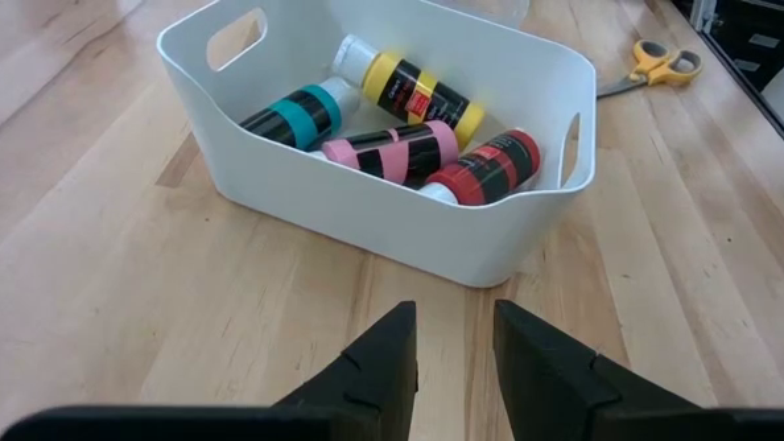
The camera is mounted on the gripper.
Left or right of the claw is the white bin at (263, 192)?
left
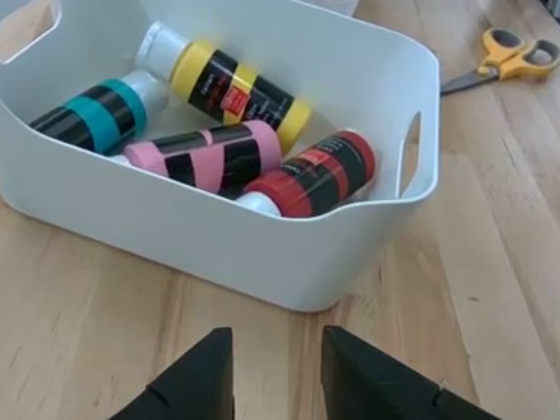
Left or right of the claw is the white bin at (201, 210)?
left
